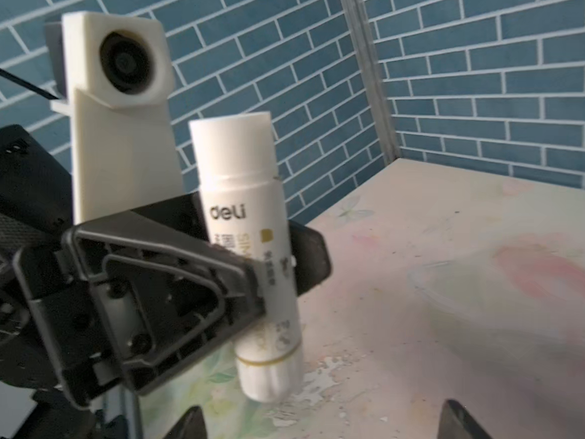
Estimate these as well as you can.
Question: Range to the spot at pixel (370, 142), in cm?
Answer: 86.8 cm

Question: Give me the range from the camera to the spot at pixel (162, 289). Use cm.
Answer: 13.7 cm

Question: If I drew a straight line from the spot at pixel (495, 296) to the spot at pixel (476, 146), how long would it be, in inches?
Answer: 14.1 in

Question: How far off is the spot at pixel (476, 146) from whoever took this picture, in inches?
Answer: 26.1 in

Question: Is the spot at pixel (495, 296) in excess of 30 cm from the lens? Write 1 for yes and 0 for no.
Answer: 1

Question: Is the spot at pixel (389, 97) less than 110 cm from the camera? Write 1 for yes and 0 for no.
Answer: 1

